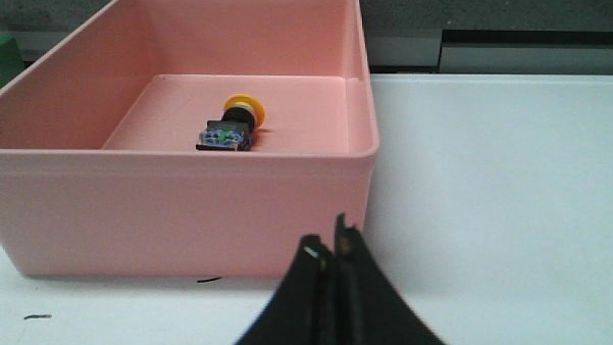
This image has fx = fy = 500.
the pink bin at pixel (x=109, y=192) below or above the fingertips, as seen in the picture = Above
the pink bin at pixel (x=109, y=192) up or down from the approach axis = Down
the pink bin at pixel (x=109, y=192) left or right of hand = Left
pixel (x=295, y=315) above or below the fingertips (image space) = Below
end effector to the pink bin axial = 15.3 cm
